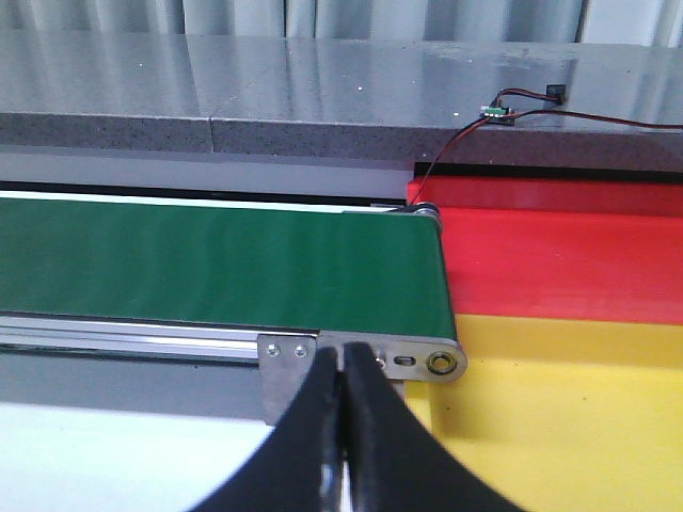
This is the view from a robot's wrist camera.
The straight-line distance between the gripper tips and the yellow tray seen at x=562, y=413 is 26 centimetres.
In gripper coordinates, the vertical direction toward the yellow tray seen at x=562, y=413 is down.
